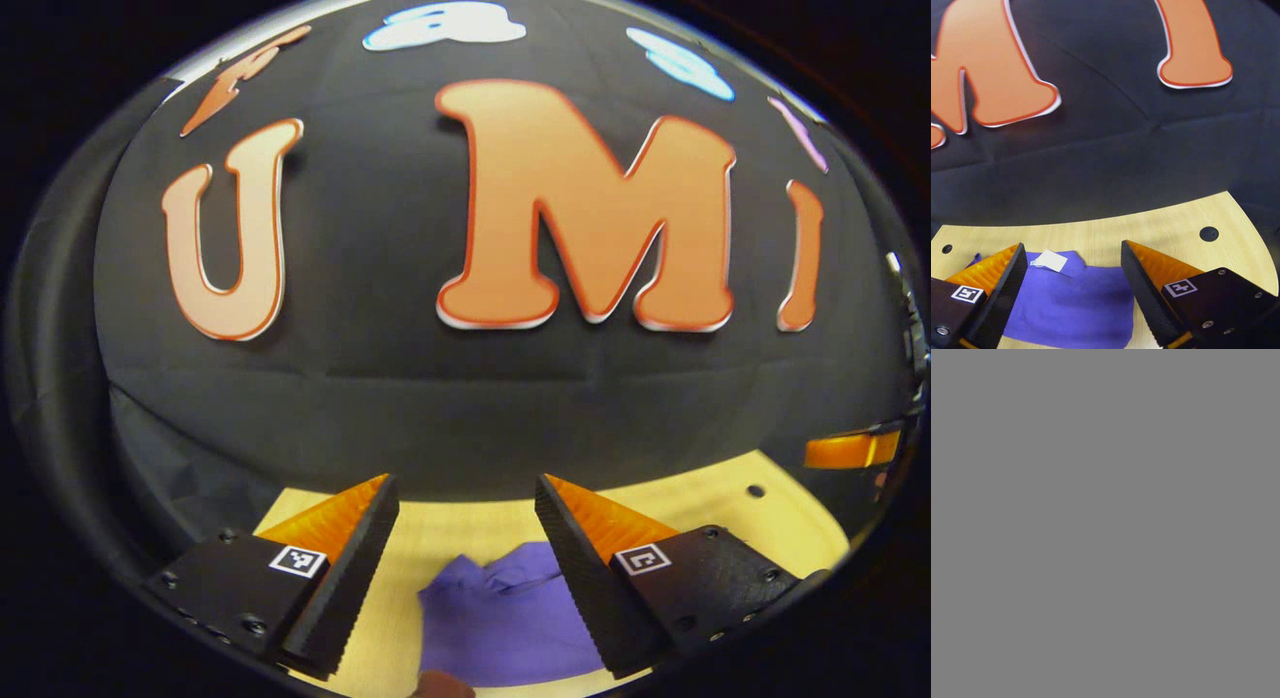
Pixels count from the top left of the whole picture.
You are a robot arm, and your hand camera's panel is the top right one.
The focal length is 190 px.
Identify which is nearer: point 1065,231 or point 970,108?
point 970,108

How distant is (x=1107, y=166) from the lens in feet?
1.26

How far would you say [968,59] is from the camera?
176mm

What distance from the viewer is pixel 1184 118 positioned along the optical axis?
31.6 centimetres

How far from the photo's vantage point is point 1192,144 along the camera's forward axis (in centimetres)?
36.7

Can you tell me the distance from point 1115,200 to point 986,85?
0.40 meters

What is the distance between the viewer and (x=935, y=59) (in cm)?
15.4

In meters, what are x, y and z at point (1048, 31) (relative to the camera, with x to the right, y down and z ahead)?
(-0.064, -0.218, 0.179)

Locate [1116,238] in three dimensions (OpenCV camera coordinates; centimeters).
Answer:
(3.5, 19.1, 48.1)

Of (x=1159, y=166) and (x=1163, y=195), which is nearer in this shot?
(x=1159, y=166)

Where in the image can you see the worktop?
[1100,234]

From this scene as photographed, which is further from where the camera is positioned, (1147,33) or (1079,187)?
(1079,187)

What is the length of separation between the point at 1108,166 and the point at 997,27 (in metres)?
0.34

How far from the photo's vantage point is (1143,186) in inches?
17.68

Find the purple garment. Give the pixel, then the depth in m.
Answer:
(1071, 304), 0.300 m

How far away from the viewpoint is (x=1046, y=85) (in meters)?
0.24

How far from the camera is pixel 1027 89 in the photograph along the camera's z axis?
23.6 cm

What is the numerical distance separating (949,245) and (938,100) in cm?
58.0

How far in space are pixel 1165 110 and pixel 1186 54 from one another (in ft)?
0.39
